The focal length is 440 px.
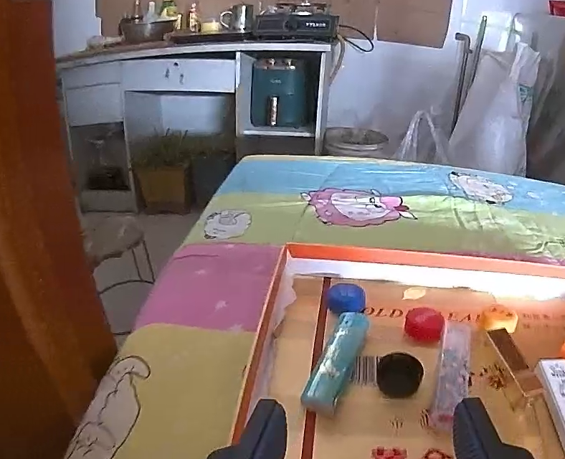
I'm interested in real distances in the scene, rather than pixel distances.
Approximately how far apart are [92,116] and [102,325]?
1.775 metres

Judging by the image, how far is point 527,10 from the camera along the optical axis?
172.9 centimetres

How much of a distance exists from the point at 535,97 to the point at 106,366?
168.1 cm

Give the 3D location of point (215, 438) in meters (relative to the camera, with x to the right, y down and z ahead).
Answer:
(-0.044, 0.120, 0.238)

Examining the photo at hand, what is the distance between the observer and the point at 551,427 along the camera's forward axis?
221mm

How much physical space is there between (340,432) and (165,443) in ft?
0.350

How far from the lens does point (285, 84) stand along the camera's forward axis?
1732 mm

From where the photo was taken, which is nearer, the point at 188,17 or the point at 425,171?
the point at 425,171

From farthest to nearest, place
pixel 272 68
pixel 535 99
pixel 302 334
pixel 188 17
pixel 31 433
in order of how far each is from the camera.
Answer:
pixel 188 17
pixel 272 68
pixel 535 99
pixel 302 334
pixel 31 433

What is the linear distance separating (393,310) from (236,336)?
124 millimetres

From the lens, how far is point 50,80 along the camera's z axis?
0.727 ft

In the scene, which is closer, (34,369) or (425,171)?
(34,369)

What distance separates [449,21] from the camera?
184.0 cm

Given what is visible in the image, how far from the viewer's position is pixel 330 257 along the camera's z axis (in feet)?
1.215

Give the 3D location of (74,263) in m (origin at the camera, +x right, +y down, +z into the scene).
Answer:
(-0.137, 0.017, 0.265)

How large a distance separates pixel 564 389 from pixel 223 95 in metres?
1.921

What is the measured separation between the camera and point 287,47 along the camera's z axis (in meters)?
1.525

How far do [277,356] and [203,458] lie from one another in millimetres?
91

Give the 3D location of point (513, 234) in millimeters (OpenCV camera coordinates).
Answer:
(262, 0, 454)

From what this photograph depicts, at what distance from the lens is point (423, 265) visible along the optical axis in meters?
0.358

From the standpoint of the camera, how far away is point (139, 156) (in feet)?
6.367

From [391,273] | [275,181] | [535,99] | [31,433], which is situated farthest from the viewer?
[535,99]
